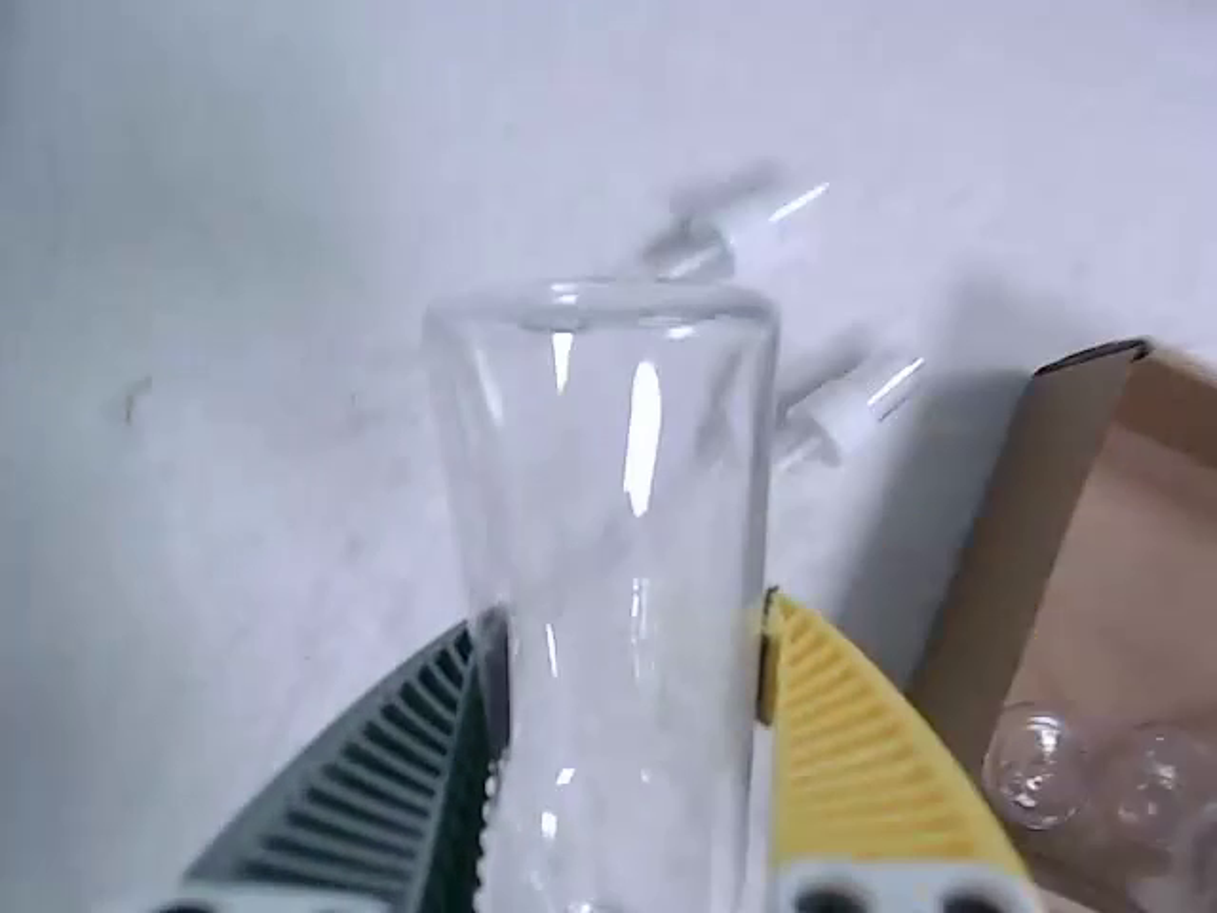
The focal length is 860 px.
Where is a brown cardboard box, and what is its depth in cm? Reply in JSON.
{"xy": [1079, 609], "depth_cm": 28.4}
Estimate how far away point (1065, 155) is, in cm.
30.2
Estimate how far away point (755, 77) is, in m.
0.292
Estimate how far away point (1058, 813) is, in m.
0.272
